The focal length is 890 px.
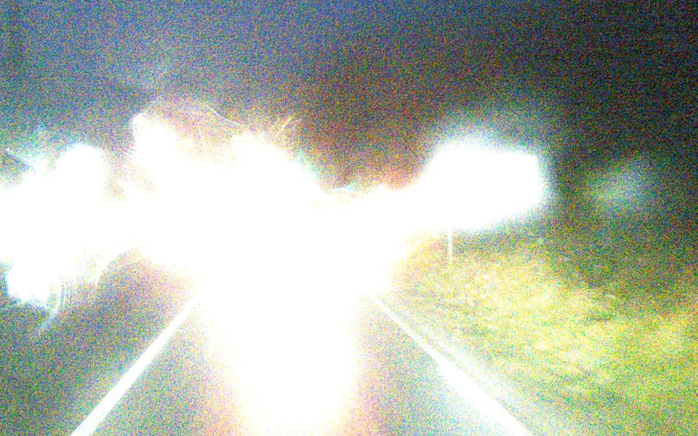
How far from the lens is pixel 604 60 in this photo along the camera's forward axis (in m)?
19.3

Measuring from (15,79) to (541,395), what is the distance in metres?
29.8

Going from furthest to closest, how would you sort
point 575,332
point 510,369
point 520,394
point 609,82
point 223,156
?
point 609,82 → point 223,156 → point 575,332 → point 510,369 → point 520,394

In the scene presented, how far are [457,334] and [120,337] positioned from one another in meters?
4.15

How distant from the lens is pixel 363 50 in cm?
1747

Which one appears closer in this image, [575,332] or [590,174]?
[575,332]

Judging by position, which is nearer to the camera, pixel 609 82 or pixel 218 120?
pixel 218 120

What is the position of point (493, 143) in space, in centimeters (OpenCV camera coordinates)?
(283, -139, 1762)

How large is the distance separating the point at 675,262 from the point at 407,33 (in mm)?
7714

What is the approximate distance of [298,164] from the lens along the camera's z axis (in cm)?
1380

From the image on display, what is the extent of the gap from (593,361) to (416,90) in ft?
32.3

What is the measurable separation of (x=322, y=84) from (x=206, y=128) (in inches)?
75.9

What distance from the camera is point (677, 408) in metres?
6.54

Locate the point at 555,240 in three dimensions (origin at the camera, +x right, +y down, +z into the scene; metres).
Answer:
(3.36, 0.34, 14.75)

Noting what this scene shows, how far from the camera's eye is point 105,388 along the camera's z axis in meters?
7.56

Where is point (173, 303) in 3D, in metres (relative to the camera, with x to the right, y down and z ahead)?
(-2.71, 1.25, 13.62)

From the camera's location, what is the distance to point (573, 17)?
1709 centimetres

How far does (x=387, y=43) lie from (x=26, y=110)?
66.8ft

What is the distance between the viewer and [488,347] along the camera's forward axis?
935 centimetres

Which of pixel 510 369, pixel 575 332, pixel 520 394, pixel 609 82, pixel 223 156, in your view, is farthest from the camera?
pixel 609 82

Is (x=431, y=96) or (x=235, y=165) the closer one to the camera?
(x=235, y=165)

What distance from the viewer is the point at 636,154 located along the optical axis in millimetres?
17319

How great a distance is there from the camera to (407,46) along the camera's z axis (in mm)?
17477
